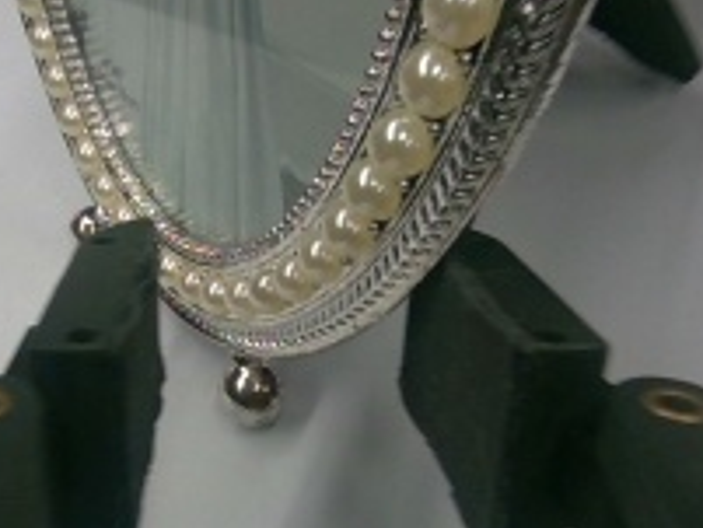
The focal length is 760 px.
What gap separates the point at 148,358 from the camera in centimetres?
8.8

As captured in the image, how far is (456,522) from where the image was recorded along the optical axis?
122 millimetres

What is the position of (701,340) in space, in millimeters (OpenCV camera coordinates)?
(59, 13, 139)

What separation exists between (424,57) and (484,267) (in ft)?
0.09

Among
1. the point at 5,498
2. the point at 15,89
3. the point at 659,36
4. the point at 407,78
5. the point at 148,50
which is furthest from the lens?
the point at 15,89

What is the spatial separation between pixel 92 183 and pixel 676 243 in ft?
0.37

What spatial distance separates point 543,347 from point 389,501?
0.190 ft

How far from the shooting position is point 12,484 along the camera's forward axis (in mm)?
60

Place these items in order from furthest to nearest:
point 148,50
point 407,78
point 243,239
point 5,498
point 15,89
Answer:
point 15,89 > point 148,50 > point 243,239 > point 407,78 > point 5,498

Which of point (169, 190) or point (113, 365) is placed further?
point (169, 190)

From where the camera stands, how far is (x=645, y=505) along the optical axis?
0.07 meters

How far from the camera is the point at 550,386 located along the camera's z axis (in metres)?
0.08

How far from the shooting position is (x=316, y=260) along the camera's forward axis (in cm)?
9.5

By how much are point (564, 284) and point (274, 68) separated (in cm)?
7.0

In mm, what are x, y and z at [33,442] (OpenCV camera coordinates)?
(-29, 16, 66)

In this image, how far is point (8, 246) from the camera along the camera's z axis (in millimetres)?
171

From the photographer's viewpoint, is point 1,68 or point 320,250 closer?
point 320,250

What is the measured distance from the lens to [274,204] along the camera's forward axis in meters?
0.11

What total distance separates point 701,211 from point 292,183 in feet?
0.29

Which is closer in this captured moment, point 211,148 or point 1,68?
point 211,148

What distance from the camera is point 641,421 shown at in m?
0.07

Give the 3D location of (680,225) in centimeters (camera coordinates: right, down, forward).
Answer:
(6.1, -0.7, 15.5)

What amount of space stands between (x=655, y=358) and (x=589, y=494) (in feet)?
0.22
